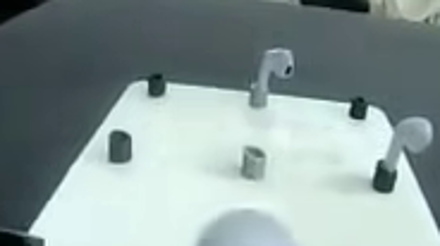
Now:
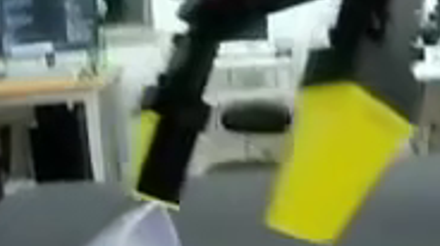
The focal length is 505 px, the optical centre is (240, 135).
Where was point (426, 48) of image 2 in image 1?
out of view
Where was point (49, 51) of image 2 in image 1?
out of view
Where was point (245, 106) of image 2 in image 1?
out of view
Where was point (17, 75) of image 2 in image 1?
out of view
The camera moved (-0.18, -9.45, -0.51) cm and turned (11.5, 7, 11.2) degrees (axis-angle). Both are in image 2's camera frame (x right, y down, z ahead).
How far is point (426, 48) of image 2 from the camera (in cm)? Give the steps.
In image 1: out of view, so can't triangulate
Depth by eye ≈ 177.2 cm
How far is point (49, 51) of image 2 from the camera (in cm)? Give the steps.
In image 1: out of view, so can't triangulate
Depth by eye ≈ 214.9 cm
